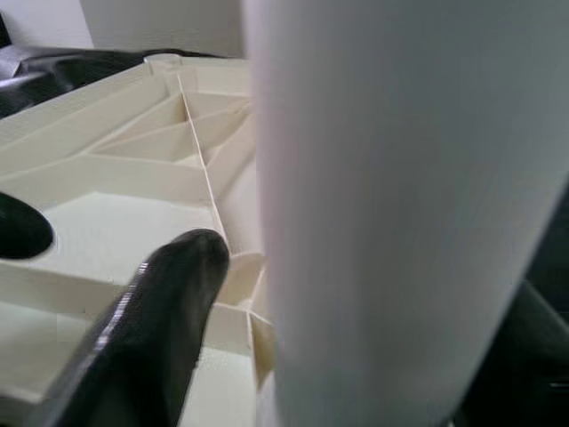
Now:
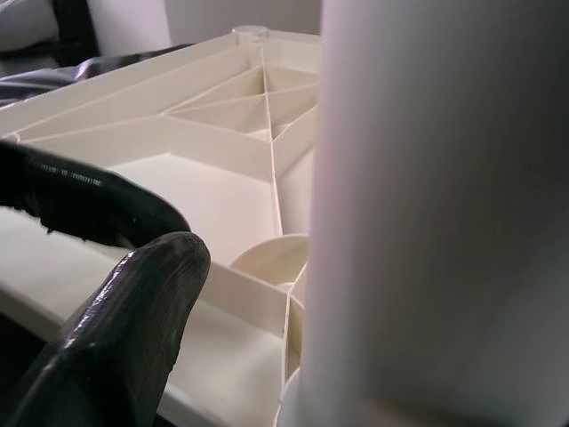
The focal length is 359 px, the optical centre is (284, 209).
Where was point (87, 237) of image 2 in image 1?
out of view
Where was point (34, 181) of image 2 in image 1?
out of view
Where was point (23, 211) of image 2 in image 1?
out of view
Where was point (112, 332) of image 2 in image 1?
on the gripper
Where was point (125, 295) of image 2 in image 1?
on the gripper
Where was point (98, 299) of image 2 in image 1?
on the gripper
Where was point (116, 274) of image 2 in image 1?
on the gripper
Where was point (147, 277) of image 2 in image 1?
on the gripper
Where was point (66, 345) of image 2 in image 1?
on the gripper
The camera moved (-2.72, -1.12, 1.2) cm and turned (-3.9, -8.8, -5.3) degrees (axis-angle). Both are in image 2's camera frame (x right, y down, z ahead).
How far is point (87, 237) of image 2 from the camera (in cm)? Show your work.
Match in image 1: out of view, so can't triangulate
Depth by eye ~ 11.8 cm
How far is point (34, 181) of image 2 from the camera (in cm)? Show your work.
Match in image 1: out of view, so can't triangulate
Depth by eye ~ 11.4 cm
